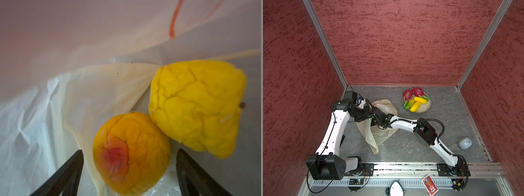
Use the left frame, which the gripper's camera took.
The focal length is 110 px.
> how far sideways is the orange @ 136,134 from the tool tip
Right by 0.2 inches
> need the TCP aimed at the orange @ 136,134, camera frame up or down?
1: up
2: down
1
